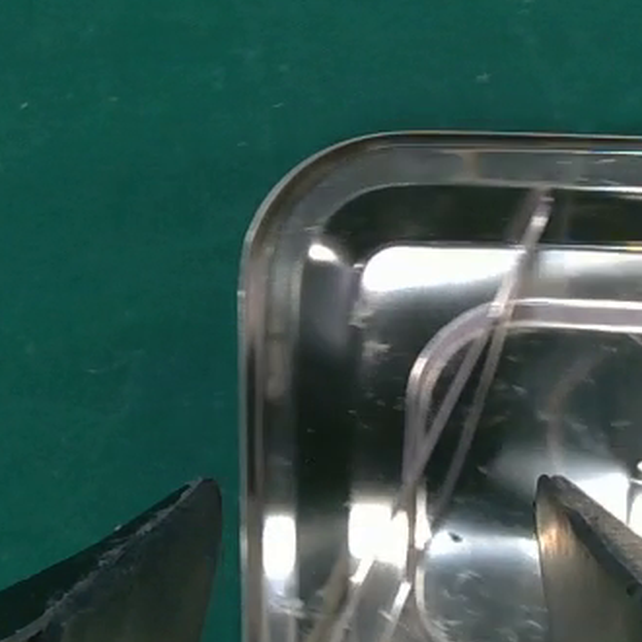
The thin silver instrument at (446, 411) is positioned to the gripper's right.
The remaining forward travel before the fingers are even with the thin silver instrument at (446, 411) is 2.7cm.
